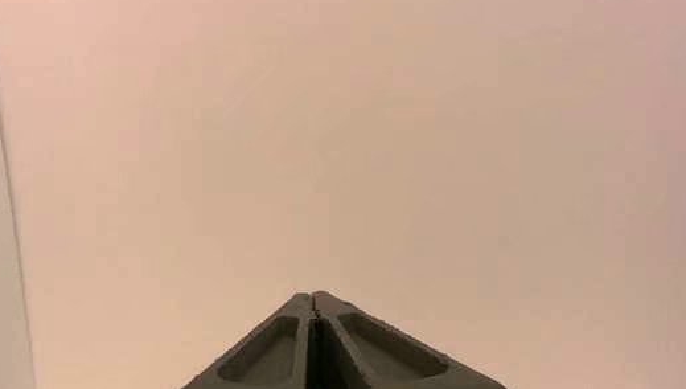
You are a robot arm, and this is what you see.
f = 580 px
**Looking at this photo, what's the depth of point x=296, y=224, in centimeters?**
The camera is 51.5 cm from point x=296, y=224.

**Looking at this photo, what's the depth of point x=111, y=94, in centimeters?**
The camera is 47.1 cm from point x=111, y=94.

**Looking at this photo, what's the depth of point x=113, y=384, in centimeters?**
The camera is 53.5 cm from point x=113, y=384.

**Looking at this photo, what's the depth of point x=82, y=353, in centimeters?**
The camera is 52.4 cm from point x=82, y=353.

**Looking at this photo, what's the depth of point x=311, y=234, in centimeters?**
The camera is 51.8 cm from point x=311, y=234.

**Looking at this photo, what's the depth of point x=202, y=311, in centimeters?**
The camera is 52.7 cm from point x=202, y=311.

